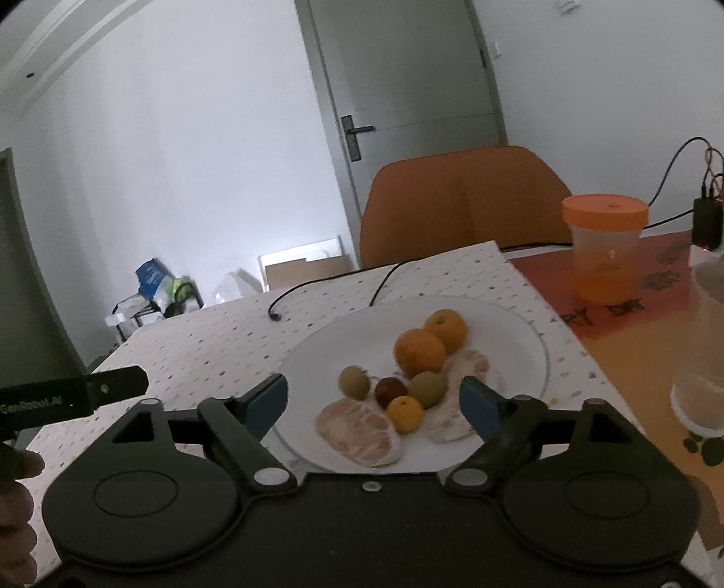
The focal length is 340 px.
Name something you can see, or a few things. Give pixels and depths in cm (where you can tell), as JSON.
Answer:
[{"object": "white plate", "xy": [510, 334], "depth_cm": 24.9}, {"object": "dark red fruit", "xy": [390, 391], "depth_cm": 23.4}, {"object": "charger", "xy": [705, 221]}, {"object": "orange-lidded jar", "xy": [604, 249], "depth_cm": 27.5}, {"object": "clear container", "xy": [705, 352]}, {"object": "small yellow-orange fruit", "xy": [404, 413], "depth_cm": 20.8}]

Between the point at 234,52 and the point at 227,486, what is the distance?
6.399 feet

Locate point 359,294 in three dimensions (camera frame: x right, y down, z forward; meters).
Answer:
(-0.018, -0.008, 0.455)

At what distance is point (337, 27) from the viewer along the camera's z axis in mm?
1246

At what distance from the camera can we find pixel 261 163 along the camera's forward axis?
5.115 ft

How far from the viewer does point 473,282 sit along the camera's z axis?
1.378ft

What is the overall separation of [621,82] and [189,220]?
202.2cm

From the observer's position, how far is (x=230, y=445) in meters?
0.066

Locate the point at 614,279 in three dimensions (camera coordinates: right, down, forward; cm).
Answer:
(24.9, -2.1, 28.4)

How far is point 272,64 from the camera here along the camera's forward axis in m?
1.339

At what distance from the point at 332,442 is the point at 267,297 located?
1.223ft

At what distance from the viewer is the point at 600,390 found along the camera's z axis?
0.197 m

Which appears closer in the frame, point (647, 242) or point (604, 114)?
point (647, 242)

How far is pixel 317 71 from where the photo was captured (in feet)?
4.408

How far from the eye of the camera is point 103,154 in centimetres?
147.1

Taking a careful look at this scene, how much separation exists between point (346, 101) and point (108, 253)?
1795mm

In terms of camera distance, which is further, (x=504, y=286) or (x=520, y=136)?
(x=520, y=136)

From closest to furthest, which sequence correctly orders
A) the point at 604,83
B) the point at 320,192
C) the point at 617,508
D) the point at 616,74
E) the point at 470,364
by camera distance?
1. the point at 617,508
2. the point at 470,364
3. the point at 616,74
4. the point at 604,83
5. the point at 320,192
